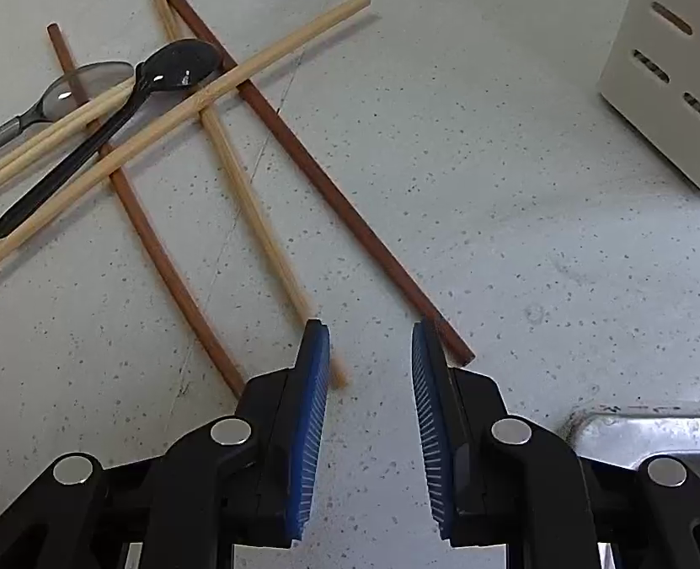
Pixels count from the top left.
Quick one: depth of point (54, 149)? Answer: That's 7.7 in.
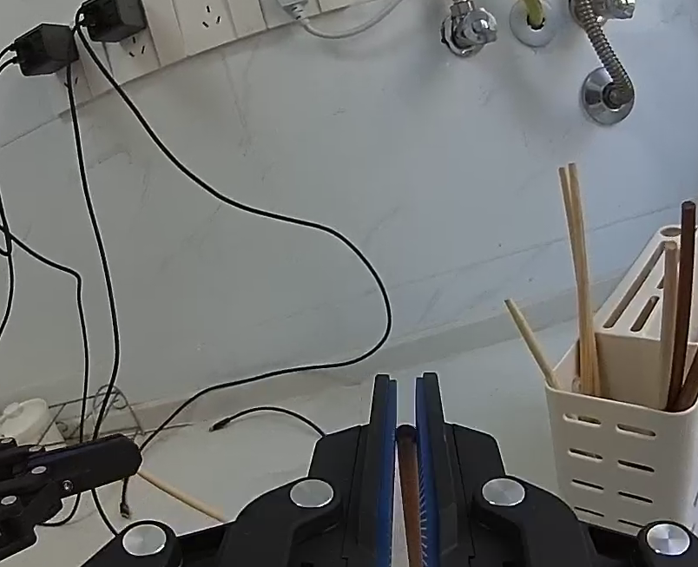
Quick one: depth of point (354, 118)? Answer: That's 20.4 in.
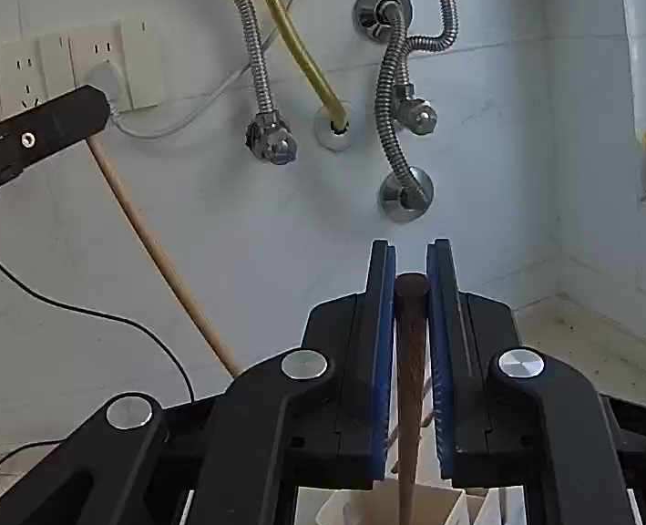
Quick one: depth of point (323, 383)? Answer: That's 3.3 in.
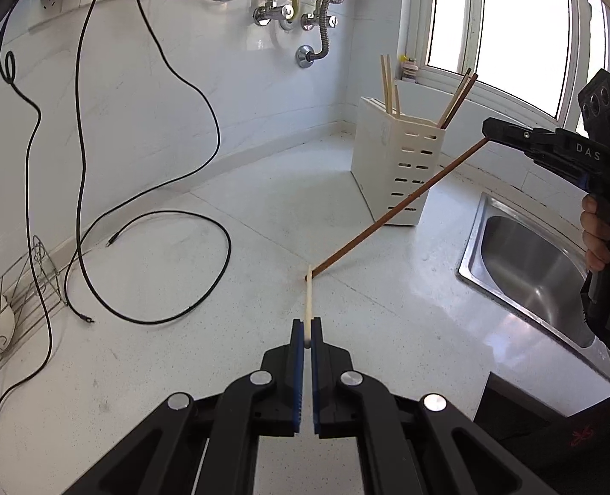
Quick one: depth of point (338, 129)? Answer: That's 30.9 in.
